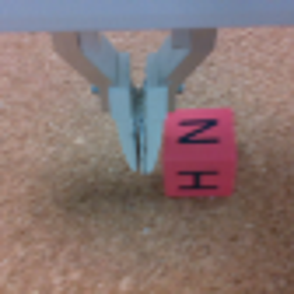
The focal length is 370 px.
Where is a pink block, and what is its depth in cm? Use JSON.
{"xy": [201, 152], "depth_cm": 17.7}
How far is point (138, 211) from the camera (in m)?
0.197
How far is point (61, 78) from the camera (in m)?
0.271
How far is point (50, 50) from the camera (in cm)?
29.3
